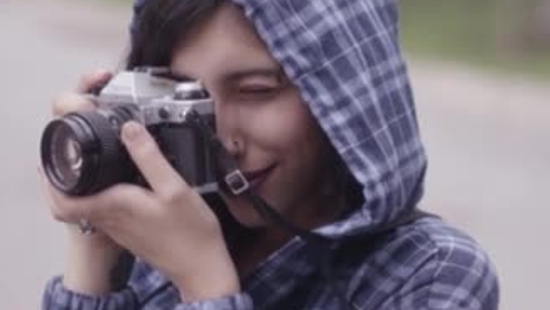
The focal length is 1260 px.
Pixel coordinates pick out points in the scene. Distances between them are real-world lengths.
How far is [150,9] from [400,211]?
35cm

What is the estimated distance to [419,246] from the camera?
1.35 metres

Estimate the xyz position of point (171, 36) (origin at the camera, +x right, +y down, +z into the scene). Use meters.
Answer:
(-0.11, -0.13, 1.35)

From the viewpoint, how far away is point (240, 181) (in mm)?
1326

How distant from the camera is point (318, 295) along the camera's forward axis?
1.38 metres

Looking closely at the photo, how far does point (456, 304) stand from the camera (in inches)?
51.0

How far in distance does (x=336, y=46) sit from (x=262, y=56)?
0.26 feet

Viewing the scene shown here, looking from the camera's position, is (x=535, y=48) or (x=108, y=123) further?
(x=535, y=48)

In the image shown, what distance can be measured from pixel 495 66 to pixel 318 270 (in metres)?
11.1

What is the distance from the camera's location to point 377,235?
1.38 meters

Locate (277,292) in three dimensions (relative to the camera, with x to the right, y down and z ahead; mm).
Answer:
(3, 153, 1393)

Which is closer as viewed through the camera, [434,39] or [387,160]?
[387,160]

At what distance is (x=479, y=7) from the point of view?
56.5 feet

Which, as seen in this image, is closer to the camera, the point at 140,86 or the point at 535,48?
the point at 140,86

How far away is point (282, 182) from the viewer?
1.37 m

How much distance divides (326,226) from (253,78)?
18 centimetres

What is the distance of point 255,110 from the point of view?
4.40 ft

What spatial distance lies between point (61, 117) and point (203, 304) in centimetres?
26

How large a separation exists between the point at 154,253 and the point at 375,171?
25 cm

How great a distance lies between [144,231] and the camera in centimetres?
131

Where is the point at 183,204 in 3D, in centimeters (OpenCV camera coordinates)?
(-10, 5, 130)
